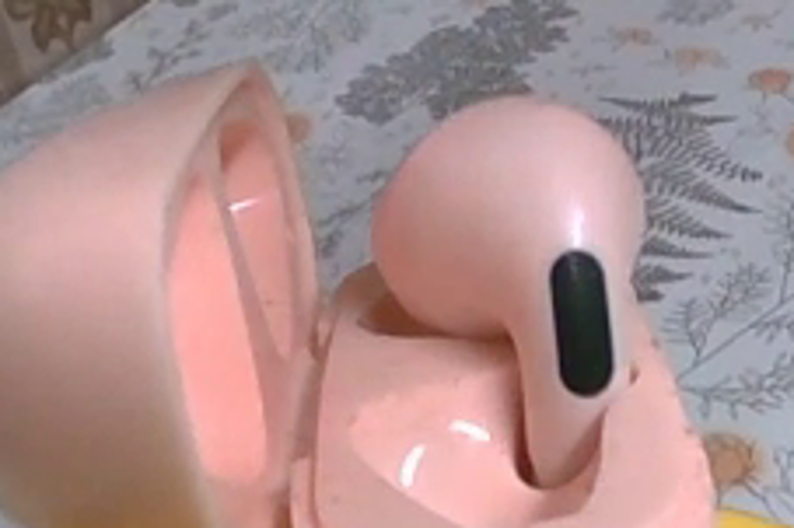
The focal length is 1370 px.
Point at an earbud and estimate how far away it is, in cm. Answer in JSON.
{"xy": [508, 225], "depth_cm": 7.5}
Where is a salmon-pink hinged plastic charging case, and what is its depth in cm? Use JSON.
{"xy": [159, 407], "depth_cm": 5.6}
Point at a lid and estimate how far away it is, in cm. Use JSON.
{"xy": [120, 302], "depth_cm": 5.7}
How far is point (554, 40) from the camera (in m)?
0.640
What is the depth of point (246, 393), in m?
0.068
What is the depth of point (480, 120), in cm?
8.0
